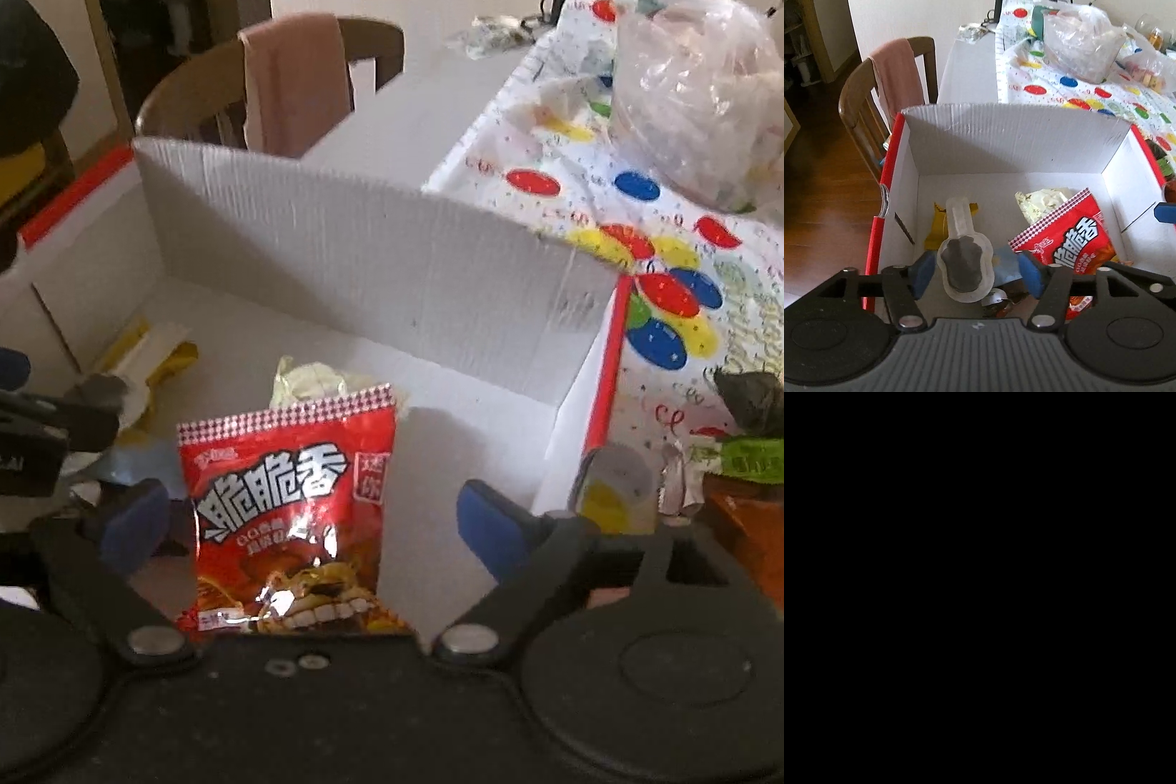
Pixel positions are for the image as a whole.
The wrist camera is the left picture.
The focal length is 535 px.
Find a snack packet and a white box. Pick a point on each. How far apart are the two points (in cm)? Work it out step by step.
Snack packet: at (287, 513), depth ≈ 19.8 cm
White box: at (370, 248), depth ≈ 26.3 cm
Offset across the image ≈ 12.1 cm
Depth offset = 26.3 − 19.8 = 6.5 cm
Straight-line distance = √(offset across the image² + depth offset²) = √(12.1² + 6.5²) = 13.7 cm
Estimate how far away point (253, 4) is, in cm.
224.8
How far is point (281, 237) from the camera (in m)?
0.288
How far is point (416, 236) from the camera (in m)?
0.245
